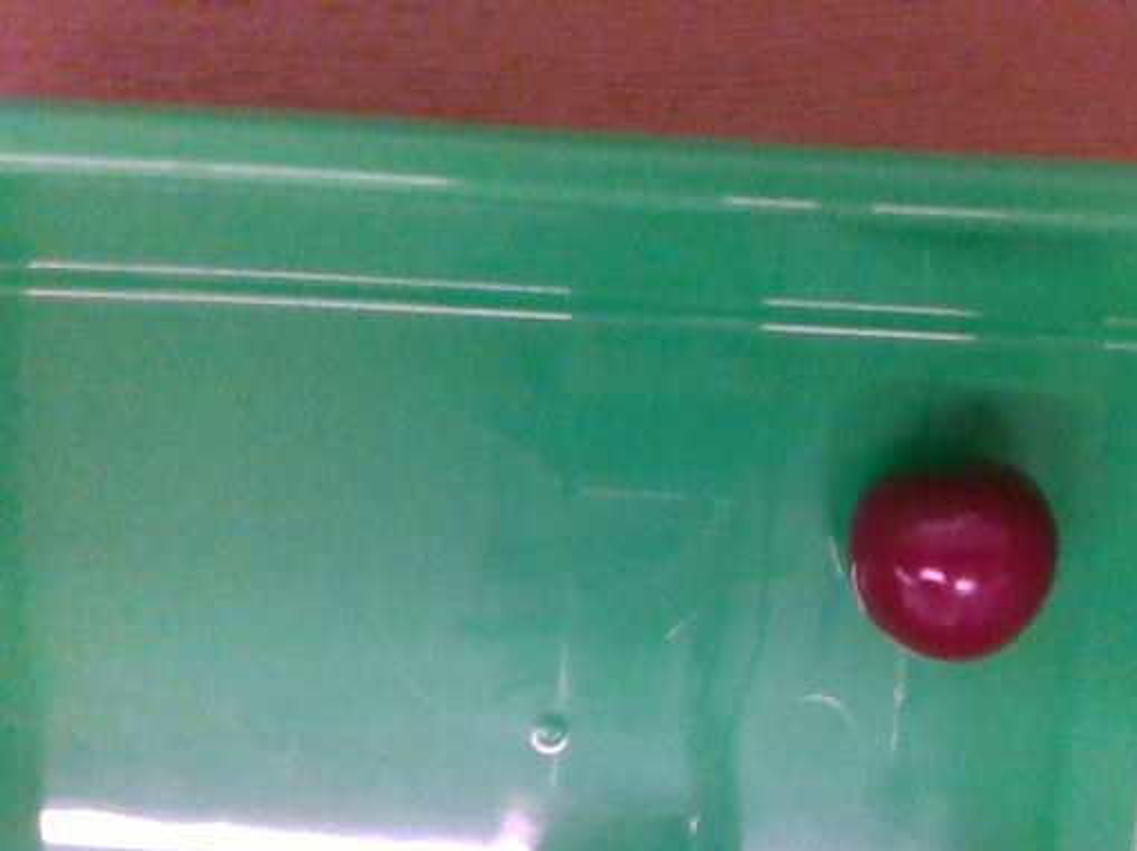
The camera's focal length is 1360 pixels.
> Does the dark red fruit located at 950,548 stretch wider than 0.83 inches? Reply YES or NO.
YES
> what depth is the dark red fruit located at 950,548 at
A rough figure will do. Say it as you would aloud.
thirteen inches
